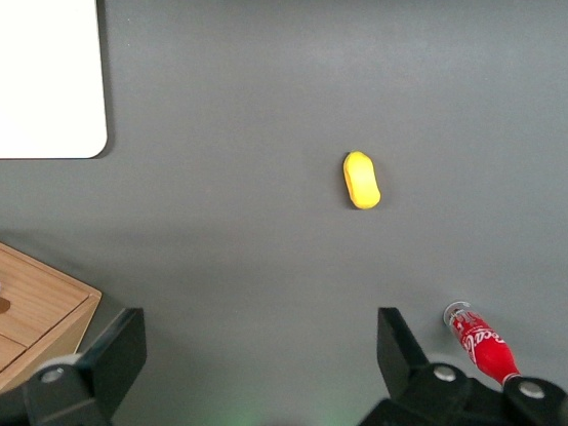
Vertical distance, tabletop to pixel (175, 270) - 0.000 m
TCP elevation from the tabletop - 0.457 m
